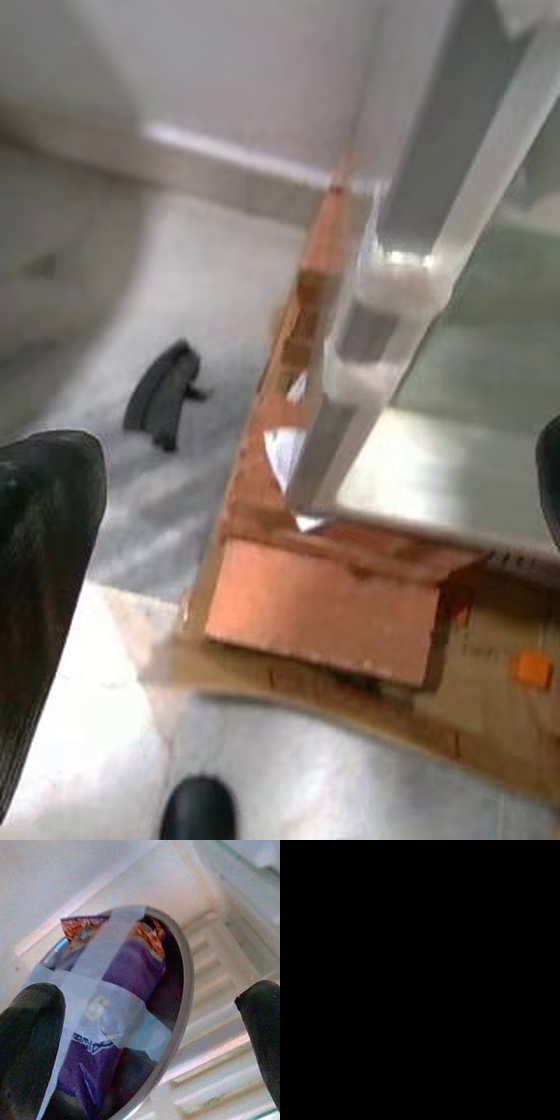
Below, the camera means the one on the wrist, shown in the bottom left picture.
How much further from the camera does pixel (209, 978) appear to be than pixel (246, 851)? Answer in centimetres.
13.9 cm
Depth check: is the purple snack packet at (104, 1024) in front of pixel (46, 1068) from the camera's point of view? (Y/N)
N
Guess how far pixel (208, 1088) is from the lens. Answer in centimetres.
25.9 cm
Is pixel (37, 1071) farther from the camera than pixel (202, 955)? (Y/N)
N
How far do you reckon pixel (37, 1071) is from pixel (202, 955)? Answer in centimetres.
29.1 cm
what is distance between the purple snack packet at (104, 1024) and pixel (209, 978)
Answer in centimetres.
21.0 cm
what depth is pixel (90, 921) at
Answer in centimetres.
19.7 cm
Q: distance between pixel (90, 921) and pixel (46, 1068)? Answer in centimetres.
13.6 cm
